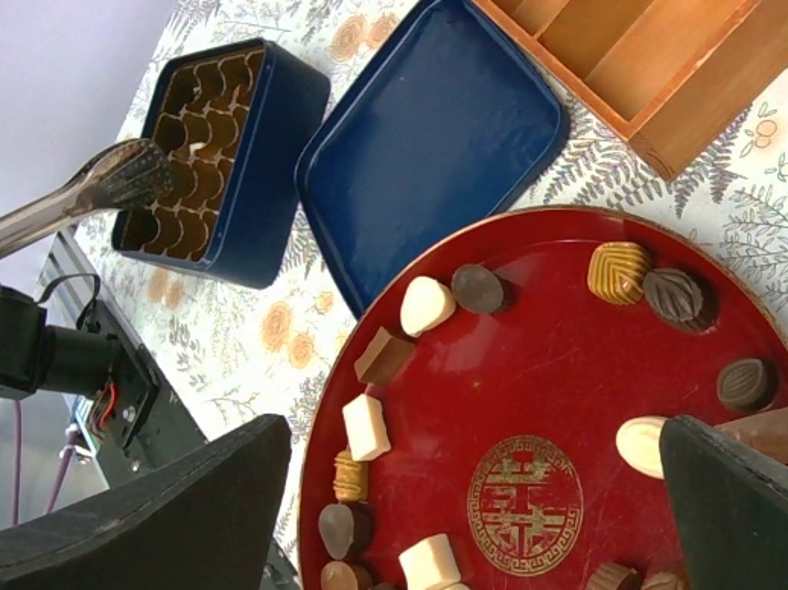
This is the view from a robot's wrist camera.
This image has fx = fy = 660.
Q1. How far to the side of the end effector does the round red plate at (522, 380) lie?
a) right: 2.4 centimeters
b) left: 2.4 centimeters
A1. a) right: 2.4 centimeters

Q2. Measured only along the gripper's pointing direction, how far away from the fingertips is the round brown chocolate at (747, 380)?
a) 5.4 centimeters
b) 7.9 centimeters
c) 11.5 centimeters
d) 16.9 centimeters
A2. b) 7.9 centimeters

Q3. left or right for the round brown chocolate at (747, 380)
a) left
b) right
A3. b) right

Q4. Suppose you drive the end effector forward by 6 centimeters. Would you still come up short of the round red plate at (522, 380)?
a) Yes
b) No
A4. a) Yes

